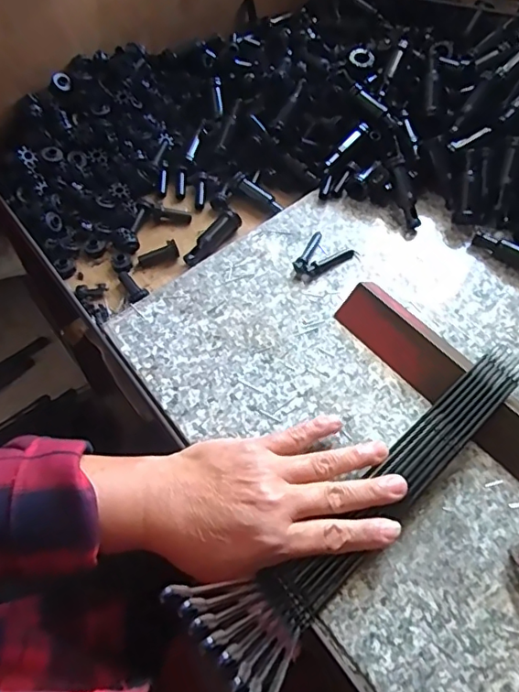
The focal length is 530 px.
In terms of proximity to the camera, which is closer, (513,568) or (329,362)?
(513,568)

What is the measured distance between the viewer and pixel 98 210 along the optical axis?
0.497m

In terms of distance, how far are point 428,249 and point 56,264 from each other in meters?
0.344

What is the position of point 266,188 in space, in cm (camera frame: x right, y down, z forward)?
(0.8, -16.8, 53.7)

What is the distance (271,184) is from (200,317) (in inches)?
7.46

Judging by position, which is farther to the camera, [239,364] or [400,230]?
[400,230]

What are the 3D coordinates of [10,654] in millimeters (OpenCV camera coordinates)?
(-190, 230, 432)

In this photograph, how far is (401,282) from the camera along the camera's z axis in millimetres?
460

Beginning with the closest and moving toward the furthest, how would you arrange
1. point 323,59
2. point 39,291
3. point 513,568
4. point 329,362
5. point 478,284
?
point 513,568 → point 329,362 → point 478,284 → point 323,59 → point 39,291

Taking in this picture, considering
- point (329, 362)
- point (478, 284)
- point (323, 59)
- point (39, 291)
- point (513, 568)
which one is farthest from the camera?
point (39, 291)

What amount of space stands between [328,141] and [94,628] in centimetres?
50.0

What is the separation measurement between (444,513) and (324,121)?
0.374 m

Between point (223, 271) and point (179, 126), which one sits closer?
point (223, 271)

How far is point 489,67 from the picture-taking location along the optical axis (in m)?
0.486

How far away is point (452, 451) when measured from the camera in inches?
14.77

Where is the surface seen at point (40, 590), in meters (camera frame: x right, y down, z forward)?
(-0.189, 0.207, 0.482)

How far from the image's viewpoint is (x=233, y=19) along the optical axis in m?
0.606

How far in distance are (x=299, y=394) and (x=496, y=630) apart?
7.21 inches

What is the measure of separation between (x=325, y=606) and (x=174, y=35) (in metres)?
0.582

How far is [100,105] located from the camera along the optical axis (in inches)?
19.82

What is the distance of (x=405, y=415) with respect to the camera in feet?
1.322

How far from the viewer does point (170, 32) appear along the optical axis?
0.563 meters

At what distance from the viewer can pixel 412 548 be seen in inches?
14.29
